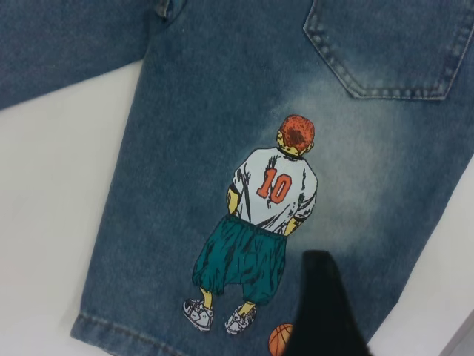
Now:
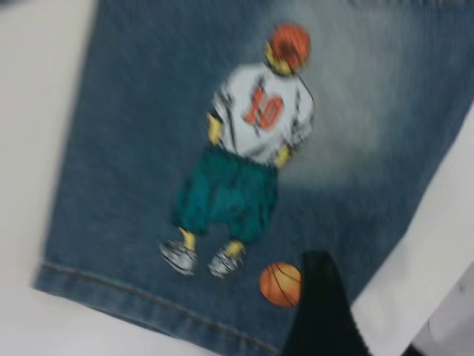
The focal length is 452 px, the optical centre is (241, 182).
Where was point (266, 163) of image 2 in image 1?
[276, 232]
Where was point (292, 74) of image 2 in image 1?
[299, 156]
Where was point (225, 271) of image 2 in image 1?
[238, 328]
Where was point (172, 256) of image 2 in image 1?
[193, 314]
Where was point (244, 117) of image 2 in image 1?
[258, 191]
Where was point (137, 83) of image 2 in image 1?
[169, 162]
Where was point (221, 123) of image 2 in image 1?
[239, 196]
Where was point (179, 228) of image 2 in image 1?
[200, 288]
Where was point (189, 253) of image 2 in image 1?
[207, 311]
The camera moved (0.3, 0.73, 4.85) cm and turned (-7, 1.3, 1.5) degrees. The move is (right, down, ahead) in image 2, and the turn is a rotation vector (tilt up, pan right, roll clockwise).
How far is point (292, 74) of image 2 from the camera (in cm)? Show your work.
Match in image 1: (299, 156)
Lens distortion: small
Without the rotation = (299, 156) rotated by (7, -1.3, -1.5) degrees = (288, 99)
Parallax in y = 99 - 74 = 25 px
Pixels from centre = 99 - 182 = -83 px
Depth = (focal length * move down - pixels from centre * move ahead) / parallax = (452 * 0.73 - (-83) * 4.85) / 25 = (329.96 - (-402.55)) / 25 = 732.51 / 25 = 29.3 cm
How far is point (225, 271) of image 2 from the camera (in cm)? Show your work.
Match in image 1: (238, 328)
Lens distortion: small
Without the rotation = (238, 328) rotated by (7, -1.3, -1.5) degrees = (231, 269)
Parallax in x = 231 - 225 = 6 px, too small to triangulate
Depth by eye ≈ 30.0 cm
